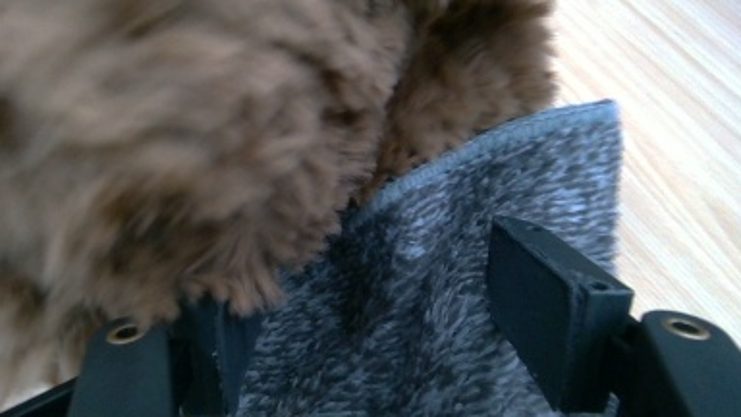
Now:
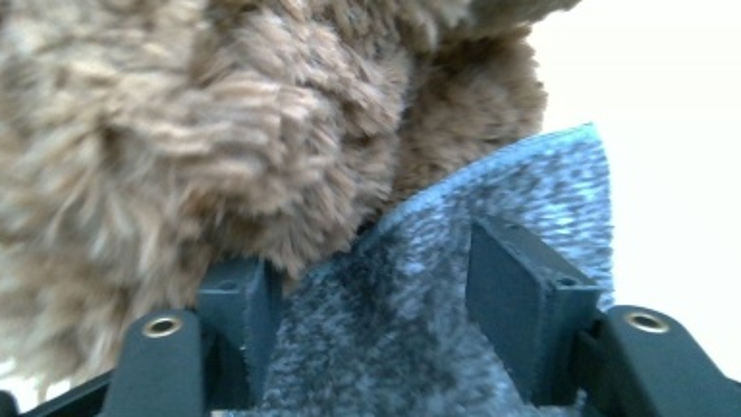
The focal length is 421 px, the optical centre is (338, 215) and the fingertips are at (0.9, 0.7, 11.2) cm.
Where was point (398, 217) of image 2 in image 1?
[396, 193]
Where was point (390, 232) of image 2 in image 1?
[387, 211]
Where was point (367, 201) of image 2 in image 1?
[356, 178]
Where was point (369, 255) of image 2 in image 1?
[361, 233]
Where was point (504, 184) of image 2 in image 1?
[514, 163]
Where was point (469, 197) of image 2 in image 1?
[474, 175]
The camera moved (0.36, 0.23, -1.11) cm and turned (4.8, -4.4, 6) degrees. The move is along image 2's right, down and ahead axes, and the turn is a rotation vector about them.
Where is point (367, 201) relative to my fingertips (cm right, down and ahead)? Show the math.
Match in image 1: (356, 178)
Lens distortion: small
Corrected for the turn = (356, 178) rotated by (-4.8, 4.4, -6) degrees = (386, 210)
Shift in x = 386 − 367 = 19 px
Pixels from centre = 386 − 338 = 48 px
Depth = (focal length × move right − pixels from centre × move ahead) / shift = (421 × 0.36 − 48 × (-1.11)) / 19 = (151.56 − (-53.28)) / 19 = 204.84 / 19 = 10.8 cm
Right of the camera = (x − centre x) × depth / focal length = (367 − 338) × 10.8 / 421 = 0.7 cm
Down from the camera = (y − centre y) × depth / focal length = (201 − 215) × 10.8 / 421 = -0.4 cm
From the fingertips = (right, down, depth) − fingertips = (0.7, -0.4, 10.8) − (0.9, 0.7, 11.2) = (-0.2, -1.1, -0.4) cm
If I closed now, would that point be between the fingertips? maybe
